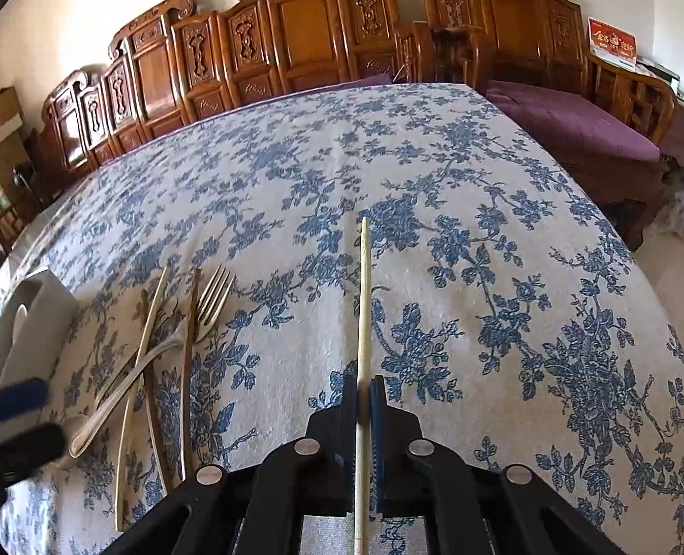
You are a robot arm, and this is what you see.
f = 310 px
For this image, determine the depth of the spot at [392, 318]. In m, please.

0.171m

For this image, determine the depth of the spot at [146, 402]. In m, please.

0.159m

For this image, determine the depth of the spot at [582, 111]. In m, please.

0.650m

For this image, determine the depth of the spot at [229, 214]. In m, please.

0.282m

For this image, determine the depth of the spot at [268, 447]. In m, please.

0.133m

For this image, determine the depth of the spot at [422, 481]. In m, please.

0.065m

